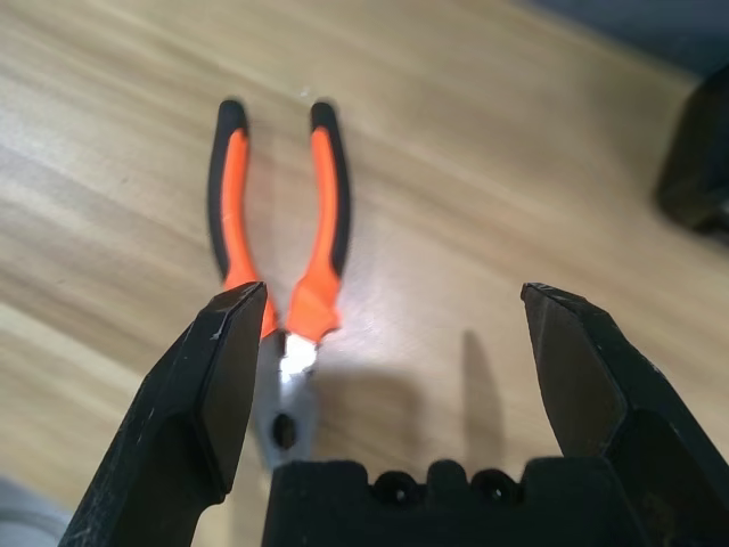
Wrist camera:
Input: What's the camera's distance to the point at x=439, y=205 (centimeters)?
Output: Along the camera's viewing axis, the point at x=439, y=205 is 19.5cm out.
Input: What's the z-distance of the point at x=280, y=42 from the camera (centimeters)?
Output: The distance from the camera to the point at x=280, y=42 comes out to 21.1cm.
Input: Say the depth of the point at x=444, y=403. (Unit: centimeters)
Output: The distance from the camera to the point at x=444, y=403 is 17.6cm.
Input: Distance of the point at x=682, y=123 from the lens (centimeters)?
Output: The distance between the lens and the point at x=682, y=123 is 20.3cm.
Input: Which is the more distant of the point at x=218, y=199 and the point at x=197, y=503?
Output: Of the point at x=218, y=199 and the point at x=197, y=503, the one farther from the camera is the point at x=218, y=199.
